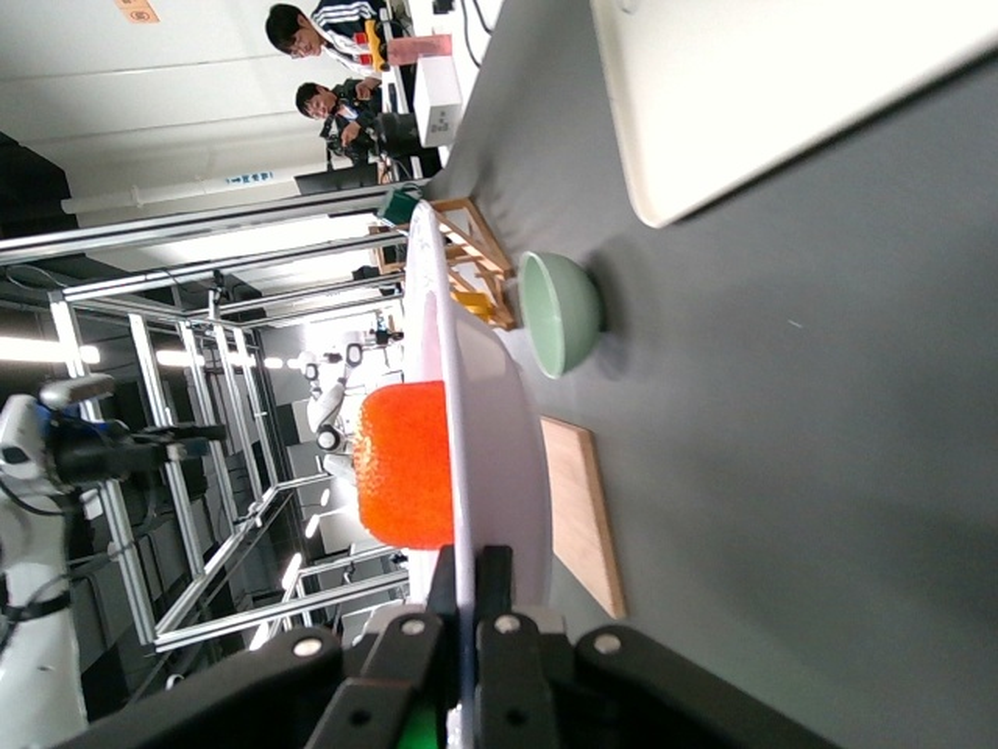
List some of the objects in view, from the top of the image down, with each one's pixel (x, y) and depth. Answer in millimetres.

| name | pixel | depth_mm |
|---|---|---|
| white tray | [708, 97] | 359 |
| white box | [437, 99] | 1109 |
| wooden rack | [479, 270] | 1067 |
| light green bowl | [559, 303] | 575 |
| orange sponge | [401, 450] | 195 |
| white tray | [498, 461] | 159 |
| wooden board | [582, 532] | 814 |

